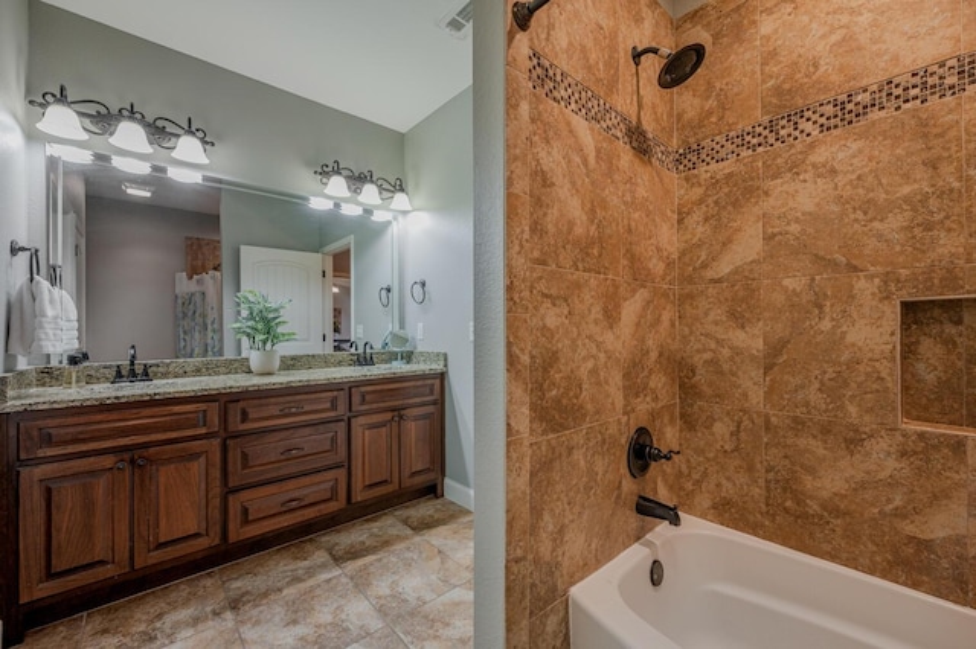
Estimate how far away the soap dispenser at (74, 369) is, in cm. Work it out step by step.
Edge pixels: (86, 351), (70, 386)
Real span ≈ 19.0 cm
Apparent span = √((86 − 70)² + (386 − 351)²) = 38 px
Focal length ≈ 400 px
Depth = focal length × real span / apparent span = 400 × 19.0 / 38 = 200.0 cm
